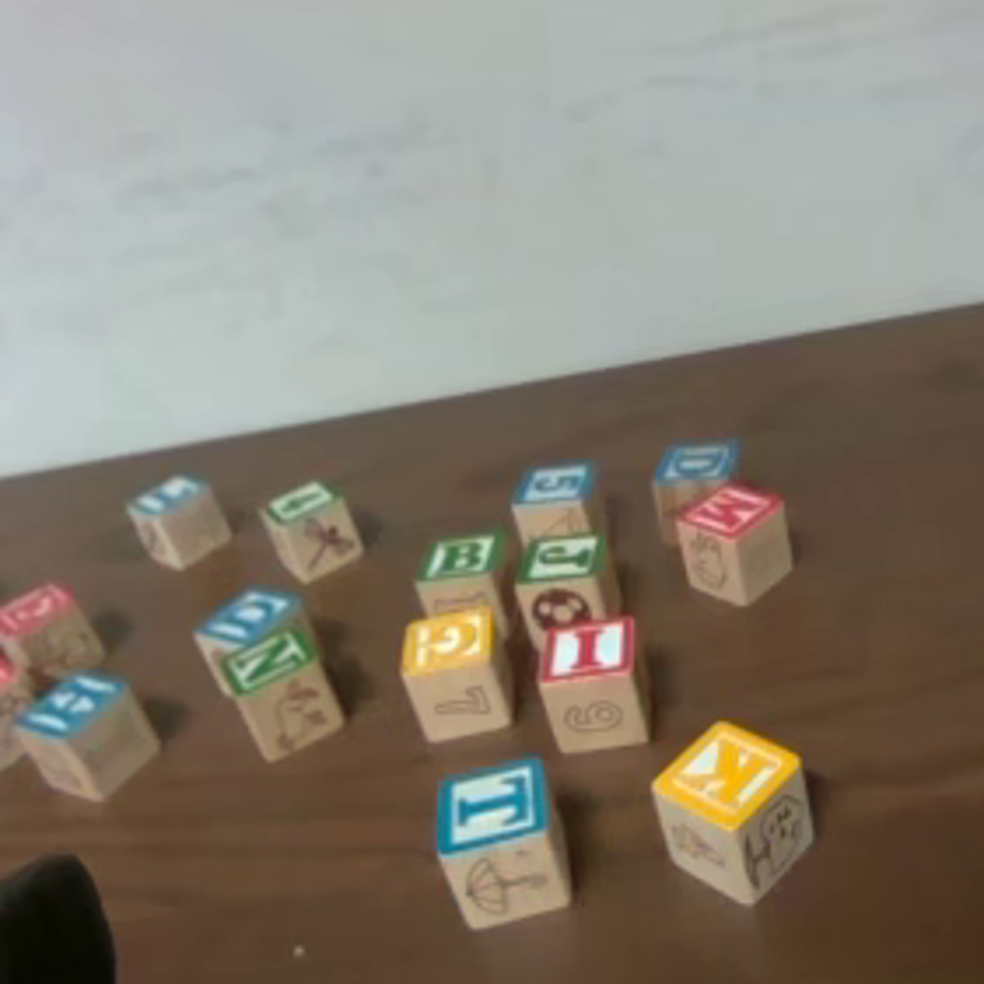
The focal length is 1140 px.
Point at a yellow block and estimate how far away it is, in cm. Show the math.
Location: (737, 768)
Edge pixels: (691, 807), (764, 741)
Size in the image = √((764 − 691)² + (807 − 741)²) = 98 px
Actual size ≈ 2.8 cm
Distance from the camera = focal length × actual size / size in the image = 1140 × 2.8 / 98 = 32.6 cm
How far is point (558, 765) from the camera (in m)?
0.365
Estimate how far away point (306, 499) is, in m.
0.497
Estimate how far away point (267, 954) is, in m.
0.321
